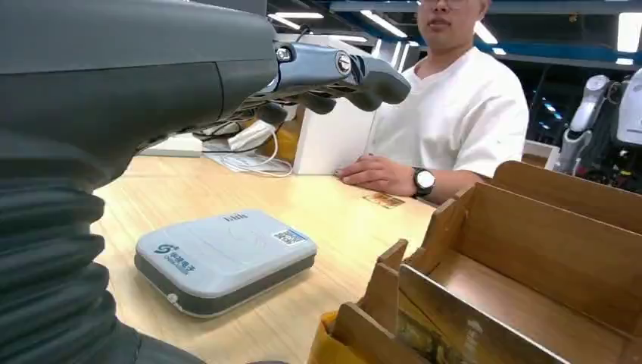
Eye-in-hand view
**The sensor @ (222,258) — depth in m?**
0.222

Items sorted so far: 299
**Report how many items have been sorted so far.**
299 items

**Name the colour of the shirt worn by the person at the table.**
The person's shirt is white.

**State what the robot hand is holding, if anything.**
The robot hand isn't holding anything.

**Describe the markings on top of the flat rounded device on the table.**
It has a teal logo with lettering near one corner and a square code label near another.

